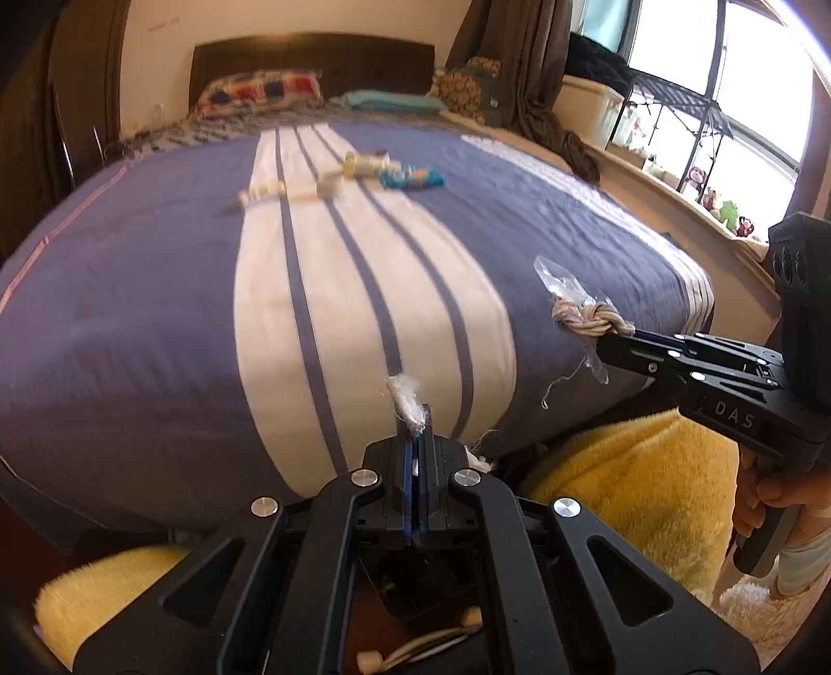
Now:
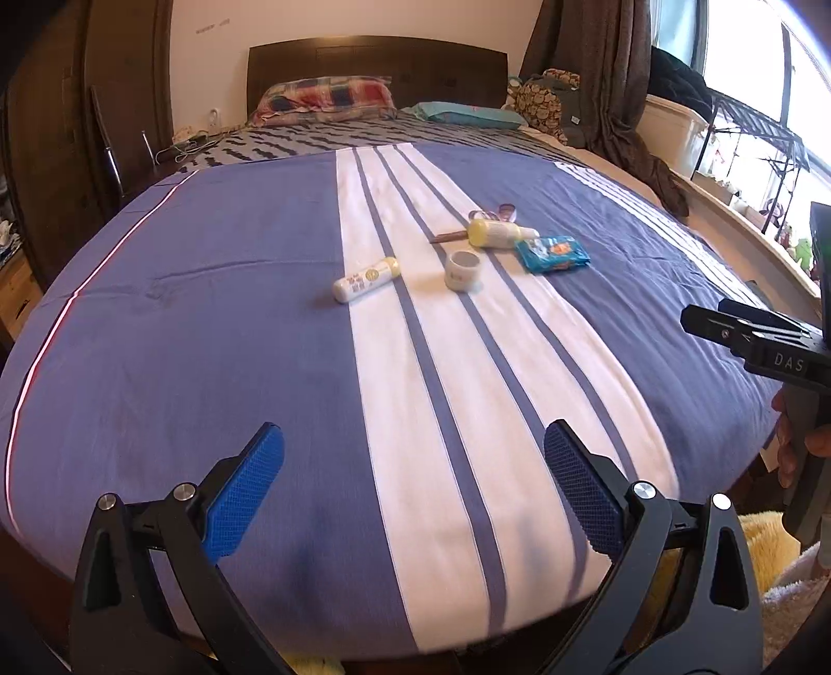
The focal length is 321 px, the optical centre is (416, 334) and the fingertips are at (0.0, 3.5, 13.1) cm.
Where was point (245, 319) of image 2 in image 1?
[173, 227]
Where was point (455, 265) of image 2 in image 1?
[322, 182]
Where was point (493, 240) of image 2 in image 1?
[361, 170]
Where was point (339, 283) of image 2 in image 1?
[239, 194]
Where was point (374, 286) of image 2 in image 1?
[264, 198]
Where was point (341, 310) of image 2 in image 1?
[239, 214]
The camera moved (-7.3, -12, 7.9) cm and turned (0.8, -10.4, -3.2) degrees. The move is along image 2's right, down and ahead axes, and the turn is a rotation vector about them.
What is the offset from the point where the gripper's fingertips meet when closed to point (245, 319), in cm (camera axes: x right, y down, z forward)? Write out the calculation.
Match in image 1: (173, 227)
Lens distortion: too large to triangulate
Depth ≈ 23.9 cm
Right of the camera ≈ -14.2 cm
Down from the camera ≈ -1.3 cm
Offset = (right, down, depth) - fingertips = (-14.2, -1.3, 23.9) - (0.0, 3.5, 13.1) = (-14.2, -4.8, 10.8) cm
Is that point where the fingertips would close? no
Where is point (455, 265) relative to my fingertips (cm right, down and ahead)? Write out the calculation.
Match in image 1: (322, 182)
Lens distortion: too large to triangulate
Depth ≈ 27.4 cm
Right of the camera ≈ 3.4 cm
Down from the camera ≈ -6.1 cm
Offset = (right, down, depth) - fingertips = (3.4, -6.1, 27.4) - (0.0, 3.5, 13.1) = (3.4, -9.6, 14.3) cm
Is that point where the fingertips would close? no
